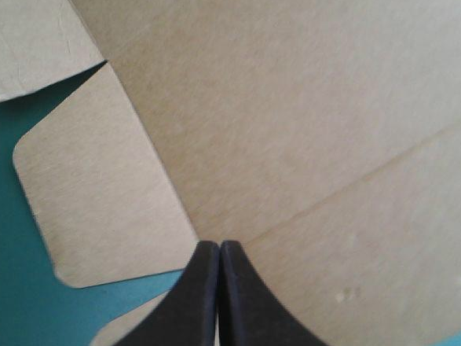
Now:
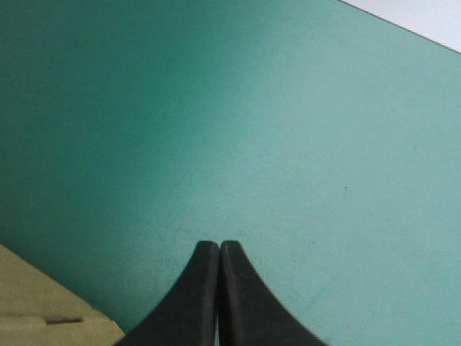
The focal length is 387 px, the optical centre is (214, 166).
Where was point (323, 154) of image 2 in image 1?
out of view
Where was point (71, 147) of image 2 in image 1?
out of view
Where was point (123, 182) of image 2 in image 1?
out of view
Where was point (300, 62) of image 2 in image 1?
out of view
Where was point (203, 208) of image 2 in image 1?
out of view
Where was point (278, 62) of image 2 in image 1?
out of view
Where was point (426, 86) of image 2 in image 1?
out of view
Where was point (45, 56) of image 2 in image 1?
out of view
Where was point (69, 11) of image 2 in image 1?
out of view
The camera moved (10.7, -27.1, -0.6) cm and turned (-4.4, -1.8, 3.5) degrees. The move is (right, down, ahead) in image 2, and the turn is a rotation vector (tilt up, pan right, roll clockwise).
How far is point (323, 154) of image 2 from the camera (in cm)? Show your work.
Match in image 1: out of view, so can't triangulate
Depth by eye ~ 40.3 cm
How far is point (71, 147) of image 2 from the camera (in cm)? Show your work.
Match in image 1: out of view, so can't triangulate
Depth by eye ~ 39.9 cm
